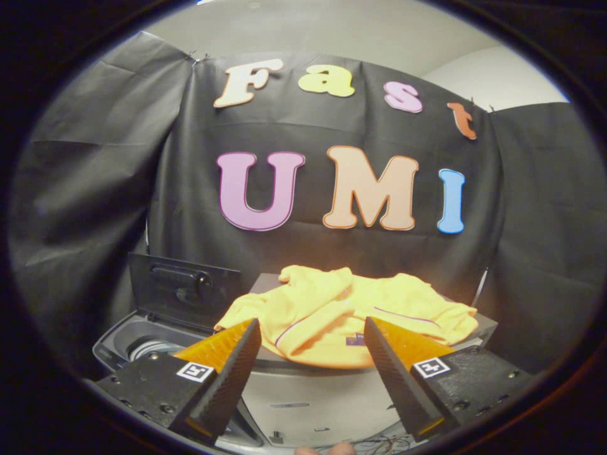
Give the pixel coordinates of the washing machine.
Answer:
[121, 344]

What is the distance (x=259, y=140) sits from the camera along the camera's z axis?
630 millimetres

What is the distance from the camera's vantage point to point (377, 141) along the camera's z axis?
2.006ft

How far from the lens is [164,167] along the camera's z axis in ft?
1.929

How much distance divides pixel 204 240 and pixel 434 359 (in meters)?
0.730

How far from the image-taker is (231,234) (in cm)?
66.7

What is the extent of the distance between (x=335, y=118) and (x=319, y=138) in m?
0.109

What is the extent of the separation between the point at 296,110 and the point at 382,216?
50.9 cm

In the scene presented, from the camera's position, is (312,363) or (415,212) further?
(415,212)

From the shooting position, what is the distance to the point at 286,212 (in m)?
0.651

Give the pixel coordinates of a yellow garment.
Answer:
[343, 309]

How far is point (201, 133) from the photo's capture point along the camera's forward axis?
62.6 centimetres

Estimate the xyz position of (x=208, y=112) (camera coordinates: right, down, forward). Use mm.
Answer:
(-372, -511, 616)

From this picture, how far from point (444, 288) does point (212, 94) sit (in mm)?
1303

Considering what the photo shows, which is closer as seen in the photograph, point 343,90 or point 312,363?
point 312,363

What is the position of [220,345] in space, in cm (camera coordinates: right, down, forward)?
(-4.9, 7.6, 9.3)

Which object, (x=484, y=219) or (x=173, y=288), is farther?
(x=484, y=219)

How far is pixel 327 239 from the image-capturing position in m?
0.654

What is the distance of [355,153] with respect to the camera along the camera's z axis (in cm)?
60.8
